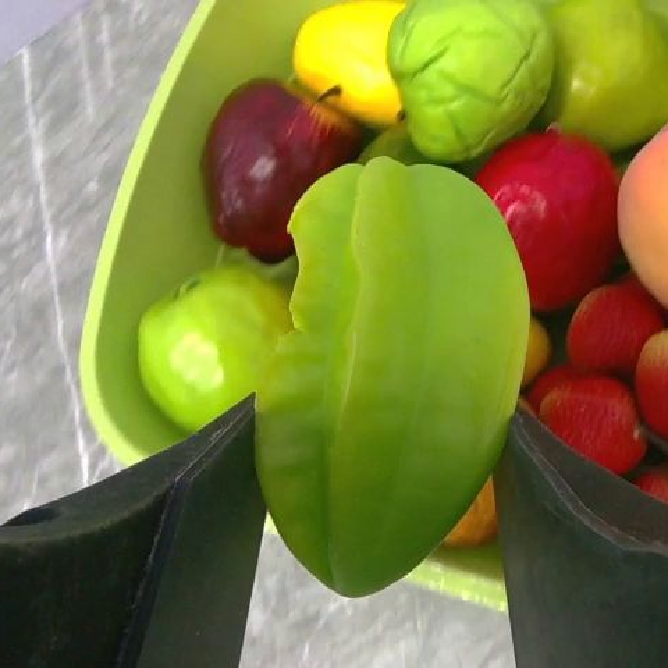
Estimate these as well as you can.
Operator: Sideways distance, fingertips to the yellow lemon at [341, 56]? Round it. Don't use digits.
Robot: Three centimetres left.
Operator: How far does the hand need to go straight ahead to be even with the dark red apple at [265, 146]? Round it. Don't use digits.
Robot: Sixteen centimetres.
Operator: I need to know whether the light green apple at [202, 348] is less than 9 centimetres from the hand's fingertips. Write 1 for yes and 0 for no.
Robot: 0
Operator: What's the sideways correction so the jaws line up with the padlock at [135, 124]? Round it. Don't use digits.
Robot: Not visible.
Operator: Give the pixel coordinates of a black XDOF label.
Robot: Can't see any black XDOF label.
